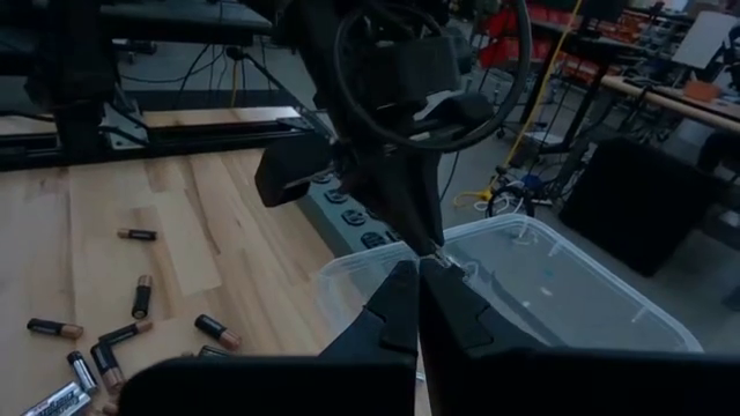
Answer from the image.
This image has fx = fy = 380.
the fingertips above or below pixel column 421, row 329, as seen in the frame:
above
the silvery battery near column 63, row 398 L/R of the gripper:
left
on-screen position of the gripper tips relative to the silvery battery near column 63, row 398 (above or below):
above
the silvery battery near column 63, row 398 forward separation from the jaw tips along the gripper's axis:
12cm
